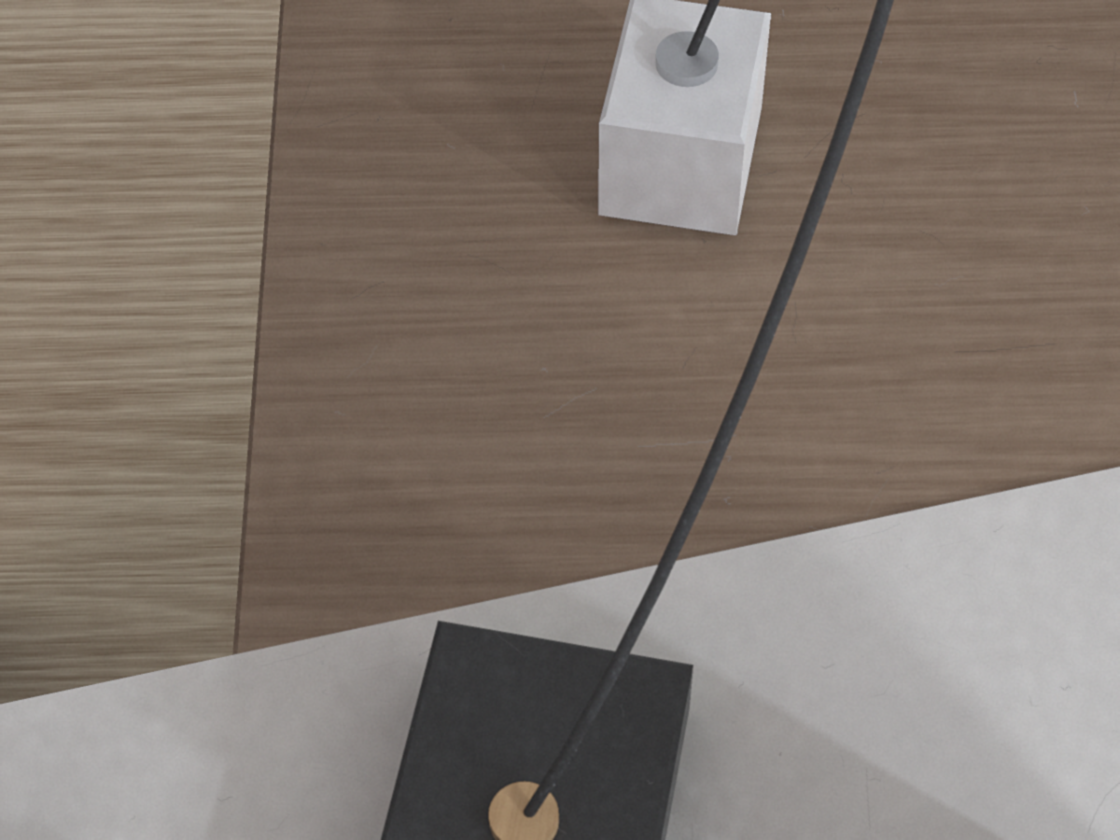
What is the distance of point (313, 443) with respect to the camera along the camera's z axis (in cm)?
75.9

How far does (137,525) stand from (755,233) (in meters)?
0.972

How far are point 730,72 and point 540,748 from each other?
10.57 inches

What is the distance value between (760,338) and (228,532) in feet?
3.891

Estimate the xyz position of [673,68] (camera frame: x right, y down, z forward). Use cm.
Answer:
(4.1, -12.8, 77.0)

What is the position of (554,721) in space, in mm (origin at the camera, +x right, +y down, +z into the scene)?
(-2, 93, 656)

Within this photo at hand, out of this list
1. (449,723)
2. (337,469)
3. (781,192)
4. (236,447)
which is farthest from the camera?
(236,447)

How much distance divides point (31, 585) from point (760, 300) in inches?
39.38

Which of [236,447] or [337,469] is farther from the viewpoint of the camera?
[236,447]

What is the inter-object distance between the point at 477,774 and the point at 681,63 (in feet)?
0.909

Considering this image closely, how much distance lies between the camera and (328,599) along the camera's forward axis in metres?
0.724

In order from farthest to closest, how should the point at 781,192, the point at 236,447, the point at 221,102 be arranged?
the point at 221,102
the point at 236,447
the point at 781,192

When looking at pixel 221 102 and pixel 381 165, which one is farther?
pixel 221 102

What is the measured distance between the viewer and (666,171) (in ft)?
2.557

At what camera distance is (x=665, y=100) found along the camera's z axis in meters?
0.768

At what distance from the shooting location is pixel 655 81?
773 millimetres

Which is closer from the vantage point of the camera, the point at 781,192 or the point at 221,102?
the point at 781,192

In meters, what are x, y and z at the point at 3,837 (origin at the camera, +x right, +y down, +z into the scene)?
(-0.178, 0.133, 0.675)

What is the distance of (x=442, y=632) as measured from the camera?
673 mm

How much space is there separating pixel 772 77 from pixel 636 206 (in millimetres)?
96

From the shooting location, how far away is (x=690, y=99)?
0.768 metres

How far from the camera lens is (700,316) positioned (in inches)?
31.00

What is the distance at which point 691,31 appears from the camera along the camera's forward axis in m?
0.786
